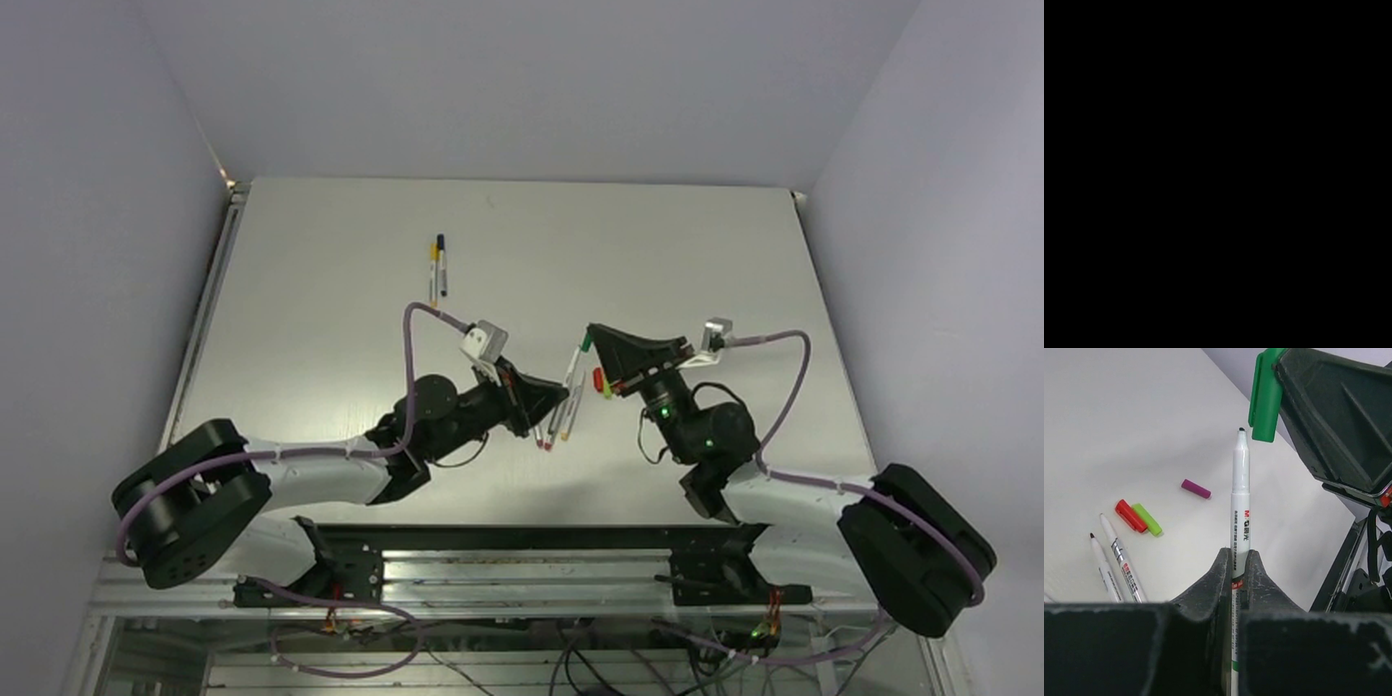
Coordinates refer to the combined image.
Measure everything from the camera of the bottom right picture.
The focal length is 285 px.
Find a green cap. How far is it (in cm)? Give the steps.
Location: (1266, 395)
Edges: (1252, 391), (1281, 395)
Span in pixels = sqrt((1281 - 1252)^2 + (395 - 391)^2) = 29 px
Actual span ≈ 1.4 cm
Distance = focal length * actual span / span in pixels = 285 * 1.4 / 29 = 13.8 cm
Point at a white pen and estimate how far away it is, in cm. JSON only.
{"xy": [1241, 496], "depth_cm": 13.6}
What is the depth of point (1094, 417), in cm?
36.1
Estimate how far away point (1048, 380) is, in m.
0.349
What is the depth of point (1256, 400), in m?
0.134
